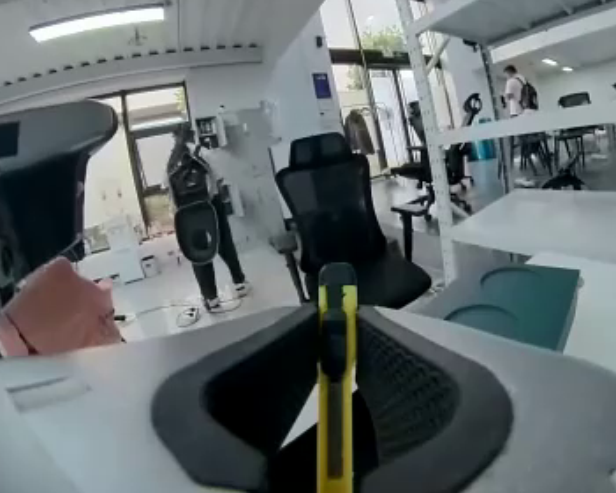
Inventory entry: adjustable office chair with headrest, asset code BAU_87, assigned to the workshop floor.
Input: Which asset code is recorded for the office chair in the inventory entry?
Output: BAU_87
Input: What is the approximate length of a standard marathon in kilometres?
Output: About 42.2 kilometres
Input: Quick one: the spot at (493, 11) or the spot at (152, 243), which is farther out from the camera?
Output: The spot at (152, 243).
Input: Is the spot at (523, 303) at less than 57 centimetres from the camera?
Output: Yes.
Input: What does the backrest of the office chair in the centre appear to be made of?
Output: Black mesh fabric
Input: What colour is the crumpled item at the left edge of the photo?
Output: Salmon pink
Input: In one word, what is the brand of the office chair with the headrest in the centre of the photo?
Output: Unknown
